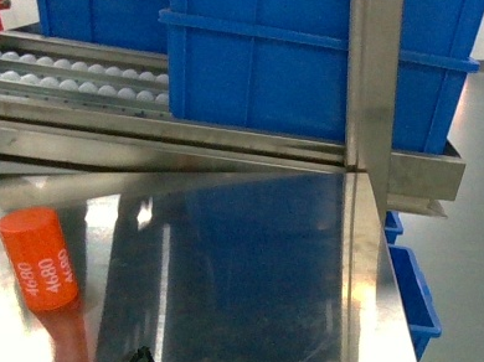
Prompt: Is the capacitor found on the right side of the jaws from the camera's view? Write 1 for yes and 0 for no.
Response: 0

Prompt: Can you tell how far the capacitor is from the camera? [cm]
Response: 42.4 centimeters

